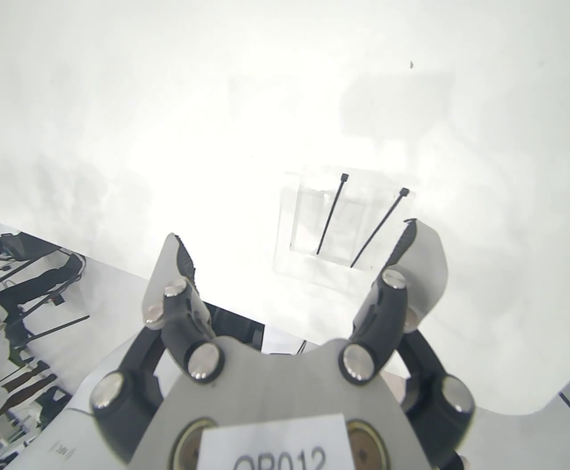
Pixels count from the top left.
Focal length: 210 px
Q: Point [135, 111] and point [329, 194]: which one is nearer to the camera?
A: Out of point [135, 111] and point [329, 194], closest to the camera is point [329, 194].
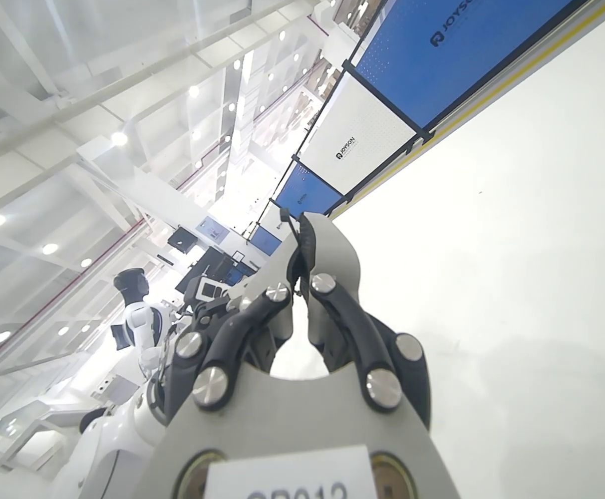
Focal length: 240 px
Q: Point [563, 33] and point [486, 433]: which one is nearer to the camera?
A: Out of point [563, 33] and point [486, 433], closest to the camera is point [486, 433].
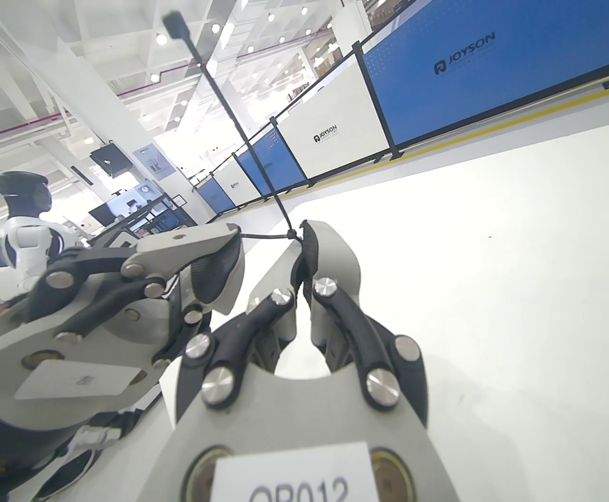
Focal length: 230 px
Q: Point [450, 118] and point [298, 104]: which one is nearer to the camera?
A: Out of point [450, 118] and point [298, 104], closest to the camera is point [450, 118].
